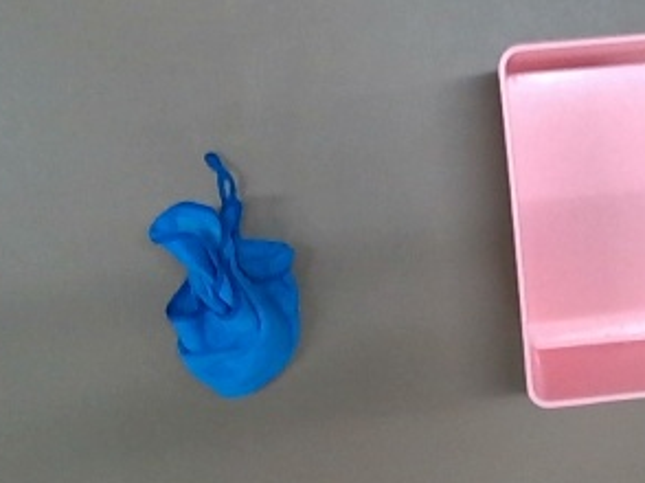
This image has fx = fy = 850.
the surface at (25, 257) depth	68.9 centimeters
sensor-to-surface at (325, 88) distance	63.2 centimeters
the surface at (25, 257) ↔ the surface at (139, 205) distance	9.8 centimeters
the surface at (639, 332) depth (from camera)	62.2 centimeters
